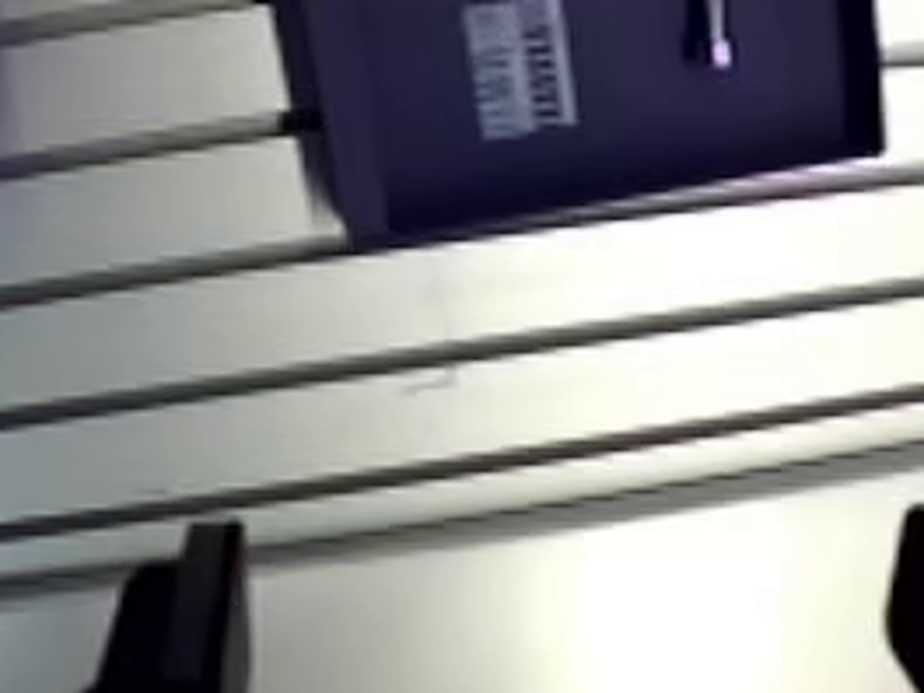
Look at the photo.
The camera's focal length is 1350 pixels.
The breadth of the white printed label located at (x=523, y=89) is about 0.035 m.
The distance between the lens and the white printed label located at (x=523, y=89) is 0.482 m.
